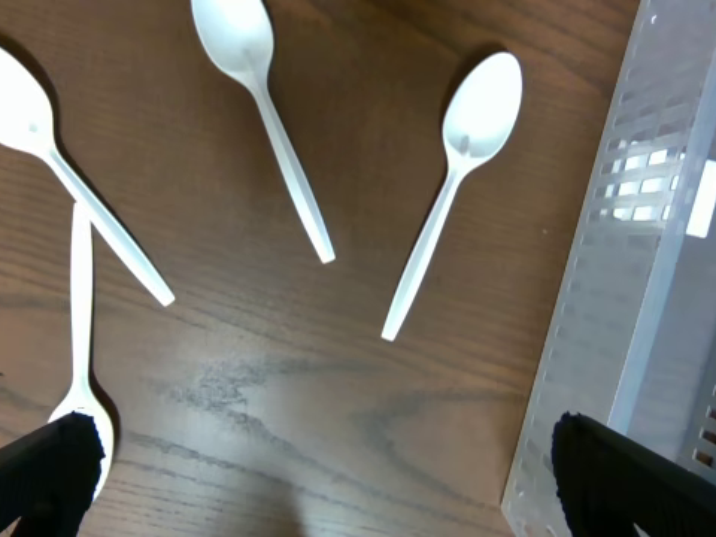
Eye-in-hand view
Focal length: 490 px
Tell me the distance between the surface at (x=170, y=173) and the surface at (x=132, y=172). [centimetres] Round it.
approx. 2 centimetres
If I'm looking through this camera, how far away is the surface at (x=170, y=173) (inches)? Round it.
approx. 10 inches
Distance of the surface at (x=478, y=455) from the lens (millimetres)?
approx. 301 millimetres
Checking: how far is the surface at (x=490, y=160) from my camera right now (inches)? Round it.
approx. 11 inches
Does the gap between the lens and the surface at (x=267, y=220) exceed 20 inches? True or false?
false
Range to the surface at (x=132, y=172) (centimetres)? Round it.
approx. 26 centimetres
